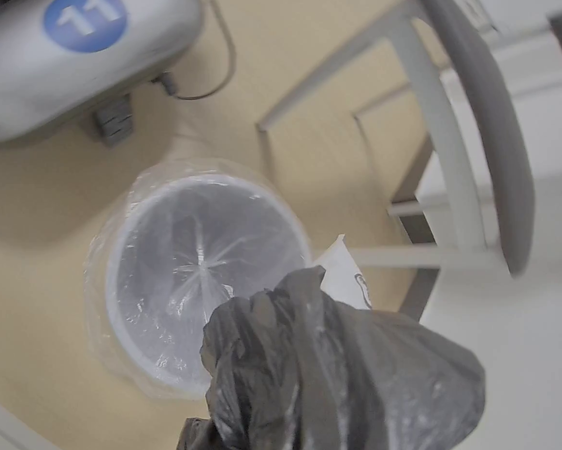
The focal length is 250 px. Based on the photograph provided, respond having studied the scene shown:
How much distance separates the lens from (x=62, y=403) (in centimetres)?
27.3

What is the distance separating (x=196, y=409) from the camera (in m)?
0.412

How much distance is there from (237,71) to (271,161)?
24.6cm

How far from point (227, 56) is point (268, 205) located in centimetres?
49.9

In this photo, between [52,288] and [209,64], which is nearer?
[52,288]

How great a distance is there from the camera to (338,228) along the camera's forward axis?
2.233ft

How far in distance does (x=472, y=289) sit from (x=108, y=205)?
970 millimetres

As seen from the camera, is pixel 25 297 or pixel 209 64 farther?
pixel 209 64

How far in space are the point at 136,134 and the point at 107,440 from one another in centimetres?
59.9

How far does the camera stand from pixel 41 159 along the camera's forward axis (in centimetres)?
32.4

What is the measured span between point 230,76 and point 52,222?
0.499 m

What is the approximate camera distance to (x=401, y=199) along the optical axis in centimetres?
78.8

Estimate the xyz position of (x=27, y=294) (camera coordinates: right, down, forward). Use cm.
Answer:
(-42.4, 10.3, 28.2)

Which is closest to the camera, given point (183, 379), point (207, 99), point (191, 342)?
point (183, 379)

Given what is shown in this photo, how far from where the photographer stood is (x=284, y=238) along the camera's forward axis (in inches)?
12.10

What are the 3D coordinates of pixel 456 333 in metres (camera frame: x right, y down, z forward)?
(0.507, 0.287, 0.593)

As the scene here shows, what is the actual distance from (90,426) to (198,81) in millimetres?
751

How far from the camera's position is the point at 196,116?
501 millimetres

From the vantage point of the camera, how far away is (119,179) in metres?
0.400

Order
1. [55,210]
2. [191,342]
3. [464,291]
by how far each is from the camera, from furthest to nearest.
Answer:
[464,291], [55,210], [191,342]

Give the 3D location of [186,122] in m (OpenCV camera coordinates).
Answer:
(-0.191, -0.218, 0.487)

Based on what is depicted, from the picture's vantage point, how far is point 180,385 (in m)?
0.201

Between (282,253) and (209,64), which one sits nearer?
(282,253)
